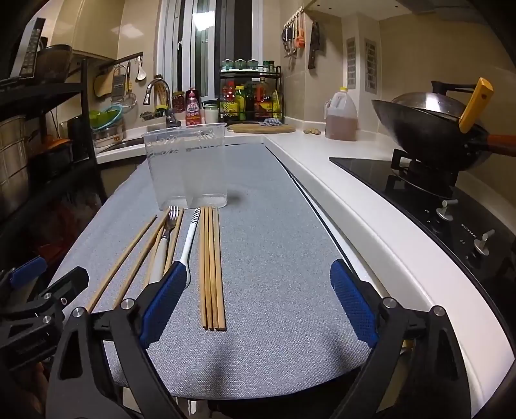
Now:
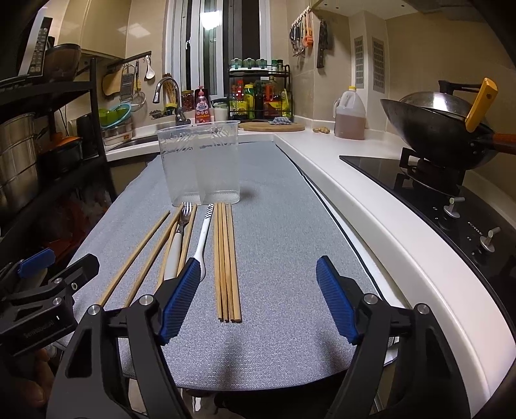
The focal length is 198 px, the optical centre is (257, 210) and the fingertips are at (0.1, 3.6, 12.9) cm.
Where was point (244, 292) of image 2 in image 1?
[229, 300]
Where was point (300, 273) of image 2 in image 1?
[287, 280]
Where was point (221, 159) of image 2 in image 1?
[208, 161]
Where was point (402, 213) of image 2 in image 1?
[393, 217]
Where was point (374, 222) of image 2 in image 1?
[363, 227]
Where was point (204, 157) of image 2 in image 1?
[191, 160]
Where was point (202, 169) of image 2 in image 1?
[189, 172]
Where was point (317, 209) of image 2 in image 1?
[306, 213]
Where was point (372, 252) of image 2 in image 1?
[361, 257]
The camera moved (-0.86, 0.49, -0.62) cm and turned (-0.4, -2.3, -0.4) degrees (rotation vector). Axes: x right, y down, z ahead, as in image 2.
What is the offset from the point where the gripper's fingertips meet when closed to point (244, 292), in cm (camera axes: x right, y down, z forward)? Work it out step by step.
In image 1: (229, 300)
Lens distortion: small
With the camera's turn undone = (229, 300) rotated by (0.4, 2.3, 0.4) degrees = (237, 298)
Shift in x = 237 - 244 = -7 px, too small to triangulate
Depth by eye ≈ 20.5 cm
Right of the camera ≈ -1.5 cm
Down from the camera ≈ 9.0 cm
From the fingertips = (right, down, depth) - fingertips = (-1.5, 9.0, 20.5) - (0.1, 3.6, 12.9) = (-1.6, 5.4, 7.6) cm
Between the fingers? no
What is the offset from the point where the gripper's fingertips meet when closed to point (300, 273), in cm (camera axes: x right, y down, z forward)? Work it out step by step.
In image 1: (287, 280)
Lens distortion: small
With the camera's turn undone = (287, 280) rotated by (0.4, 2.3, 0.4) degrees = (295, 279)
Shift in y = 279 - 273 = 6 px, too small to triangulate
Depth by eye ≈ 22.6 cm
Right of the camera ≈ 5.1 cm
Down from the camera ≈ 7.5 cm
From the fingertips = (right, down, depth) - fingertips = (5.1, 7.5, 22.6) - (0.1, 3.6, 12.9) = (5.0, 3.9, 9.7) cm
Between the fingers? no
